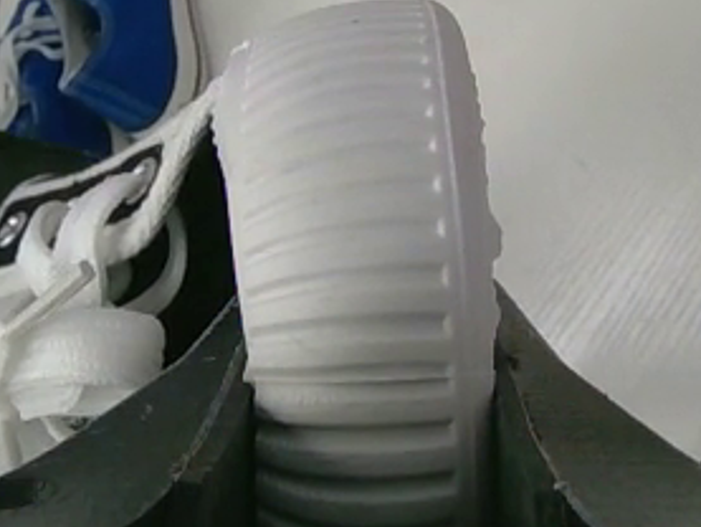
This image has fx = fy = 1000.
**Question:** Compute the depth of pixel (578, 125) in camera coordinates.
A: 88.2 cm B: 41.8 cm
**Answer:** B: 41.8 cm

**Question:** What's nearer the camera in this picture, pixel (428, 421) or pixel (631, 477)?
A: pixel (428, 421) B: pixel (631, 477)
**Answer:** B: pixel (631, 477)

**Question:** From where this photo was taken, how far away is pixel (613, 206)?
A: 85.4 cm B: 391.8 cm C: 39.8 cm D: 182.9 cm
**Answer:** C: 39.8 cm

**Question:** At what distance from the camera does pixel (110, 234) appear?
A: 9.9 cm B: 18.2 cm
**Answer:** B: 18.2 cm

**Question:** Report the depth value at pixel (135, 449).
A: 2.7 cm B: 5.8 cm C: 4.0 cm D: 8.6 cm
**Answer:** D: 8.6 cm

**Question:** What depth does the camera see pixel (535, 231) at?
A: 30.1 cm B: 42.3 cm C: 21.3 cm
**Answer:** B: 42.3 cm

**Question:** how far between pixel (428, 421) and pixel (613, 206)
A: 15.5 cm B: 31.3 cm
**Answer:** B: 31.3 cm

